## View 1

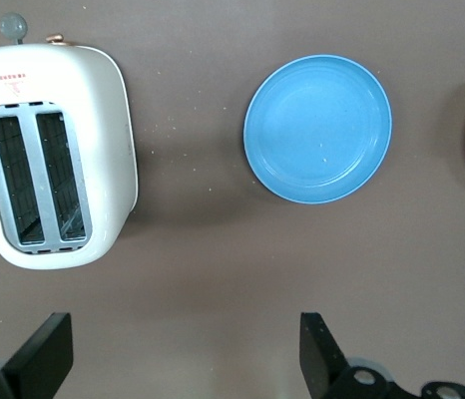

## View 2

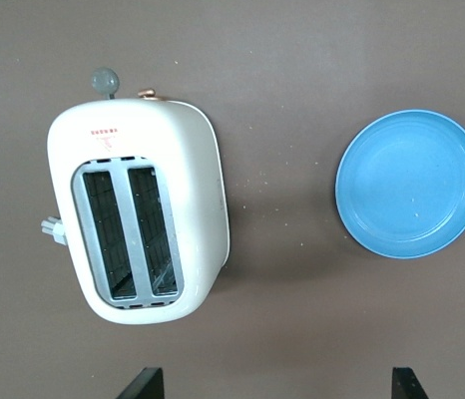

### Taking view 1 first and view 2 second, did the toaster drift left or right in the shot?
right

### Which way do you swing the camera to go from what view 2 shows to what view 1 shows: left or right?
right

